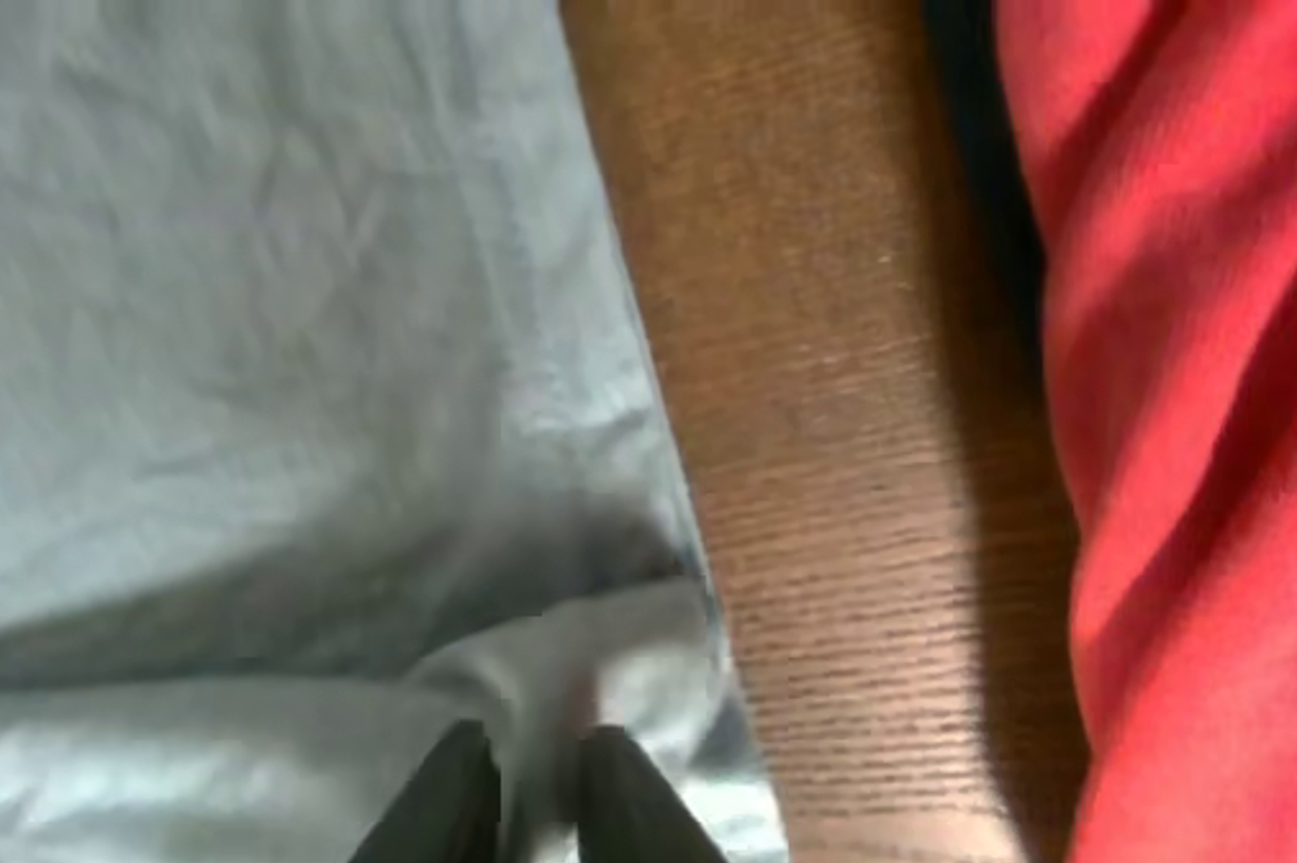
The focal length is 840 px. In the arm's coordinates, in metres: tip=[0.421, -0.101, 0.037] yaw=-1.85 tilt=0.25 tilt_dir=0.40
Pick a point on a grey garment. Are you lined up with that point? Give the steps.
Grey garment: pixel (196, 427)
Going straight down, the gripper lands at: (574, 624)
Error right in the picture ≈ -0.066 m
Error up in the picture ≈ 0.028 m
Picture right, in the arm's axes = (cos(yaw), sin(yaw)) = (cos(-1.85), sin(-1.85)) = (-0.276, -0.961)
Picture up, in the arm's axes = (-sin(yaw), cos(yaw)) = (0.961, -0.276)
Move = error right × picture right + error up × picture up = -0.066 × (-0.276, -0.961) + 0.028 × (0.961, -0.276) = (0.045, 0.056) m
Target = tip + move = (0.421, -0.101) + (0.045, 0.056) = (0.466, -0.045) m
Distance to move = √(0.045² + 0.056²) = 0.072 m
Lined up (within 0.02 m)? 0.072 ≥ 0.02, so no
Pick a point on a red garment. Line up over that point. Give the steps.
Red garment: pixel (1185, 101)
Going straight down, the gripper lands at: (574, 624)
Error right in the picture ≈ 0.063 m
Error up in the picture ≈ 0.071 m
Picture right, in the arm's axes = (cos(yaw), sin(yaw)) = (cos(-1.85), sin(-1.85)) = (-0.276, -0.961)
Picture up, in the arm's axes = (-sin(yaw), cos(yaw)) = (0.961, -0.276)
Move = error right × picture right + error up × picture up = 0.063 × (-0.276, -0.961) + 0.071 × (0.961, -0.276) = (0.051, -0.080) m
Target = tip + move = (0.421, -0.101) + (0.051, -0.080) = (0.472, -0.181) m
Distance to move = √(0.051² + (-0.080)²) = 0.095 m
Lined up before the move (within 0.02 m)? 0.095 ≥ 0.02, so no
